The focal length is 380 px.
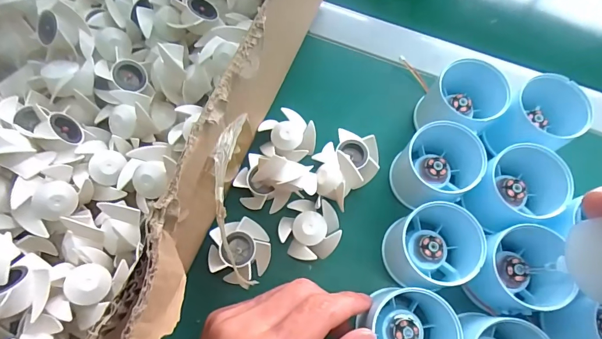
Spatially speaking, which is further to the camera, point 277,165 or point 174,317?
point 277,165

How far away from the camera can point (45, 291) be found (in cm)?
20.7

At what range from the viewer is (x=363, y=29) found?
34.6cm

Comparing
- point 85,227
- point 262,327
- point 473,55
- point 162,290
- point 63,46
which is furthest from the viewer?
point 473,55

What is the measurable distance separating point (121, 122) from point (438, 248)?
0.765ft

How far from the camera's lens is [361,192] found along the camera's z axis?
297mm

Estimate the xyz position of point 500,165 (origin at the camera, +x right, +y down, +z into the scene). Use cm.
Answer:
(15.3, -0.3, 29.1)

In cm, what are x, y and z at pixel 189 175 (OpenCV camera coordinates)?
(-5.5, 0.3, 18.6)

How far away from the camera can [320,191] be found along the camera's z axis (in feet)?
0.892

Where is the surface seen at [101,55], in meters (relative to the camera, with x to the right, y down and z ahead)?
(-0.150, -0.086, 0.285)

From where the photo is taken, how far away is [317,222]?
270 mm

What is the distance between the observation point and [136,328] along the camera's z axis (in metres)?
0.155

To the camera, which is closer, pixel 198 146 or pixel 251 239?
pixel 198 146

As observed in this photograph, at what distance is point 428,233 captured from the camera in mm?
258

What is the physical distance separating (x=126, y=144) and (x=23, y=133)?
0.059 m

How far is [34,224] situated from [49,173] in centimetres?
3.2

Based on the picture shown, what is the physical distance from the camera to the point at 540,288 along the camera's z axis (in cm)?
25.8

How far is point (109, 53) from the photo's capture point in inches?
11.23

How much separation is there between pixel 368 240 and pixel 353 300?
0.214 ft

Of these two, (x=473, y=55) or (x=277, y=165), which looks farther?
(x=473, y=55)

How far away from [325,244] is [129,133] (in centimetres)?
16.1

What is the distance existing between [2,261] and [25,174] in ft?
0.174

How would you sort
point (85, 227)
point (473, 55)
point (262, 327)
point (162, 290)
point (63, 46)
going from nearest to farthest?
point (162, 290), point (262, 327), point (85, 227), point (63, 46), point (473, 55)
